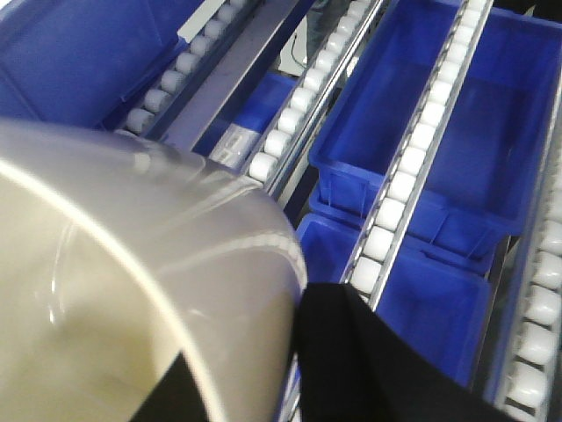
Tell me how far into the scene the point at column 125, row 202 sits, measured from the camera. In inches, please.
roughly 3.0 in

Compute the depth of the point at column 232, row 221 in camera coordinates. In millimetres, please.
roughly 96 mm

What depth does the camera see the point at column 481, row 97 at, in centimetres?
roughly 100.6 cm

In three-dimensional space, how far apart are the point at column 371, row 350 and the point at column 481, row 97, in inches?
roughly 41.5 in

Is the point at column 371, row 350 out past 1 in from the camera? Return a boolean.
true

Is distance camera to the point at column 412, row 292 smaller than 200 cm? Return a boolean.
true

